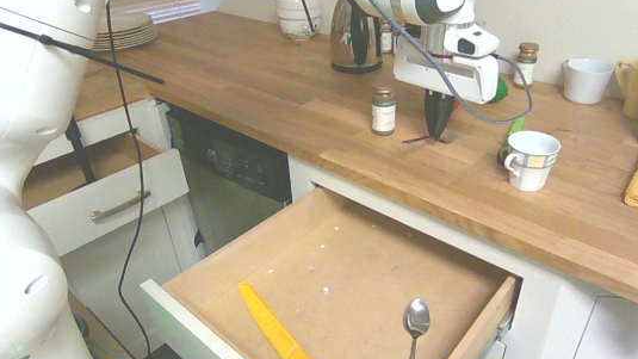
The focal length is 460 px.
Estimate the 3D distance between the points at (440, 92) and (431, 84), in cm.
2.3
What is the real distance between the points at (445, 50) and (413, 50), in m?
0.084
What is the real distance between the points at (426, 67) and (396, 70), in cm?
6.9
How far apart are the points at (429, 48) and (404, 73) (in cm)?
9.6
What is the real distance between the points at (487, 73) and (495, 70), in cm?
2.5
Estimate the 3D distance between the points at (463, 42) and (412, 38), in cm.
12.8
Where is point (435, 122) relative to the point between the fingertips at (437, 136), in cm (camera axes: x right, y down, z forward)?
-0.7, -2.4, -2.5
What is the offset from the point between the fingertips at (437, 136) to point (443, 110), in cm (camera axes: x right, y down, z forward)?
0.2, -4.3, -4.6
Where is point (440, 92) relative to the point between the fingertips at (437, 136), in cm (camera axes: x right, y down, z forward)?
-0.4, -7.4, -5.6
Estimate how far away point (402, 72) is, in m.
0.859
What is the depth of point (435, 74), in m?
0.809
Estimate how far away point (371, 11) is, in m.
0.724
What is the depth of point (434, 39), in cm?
75.6
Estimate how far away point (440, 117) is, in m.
0.844
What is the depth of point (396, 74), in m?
0.871
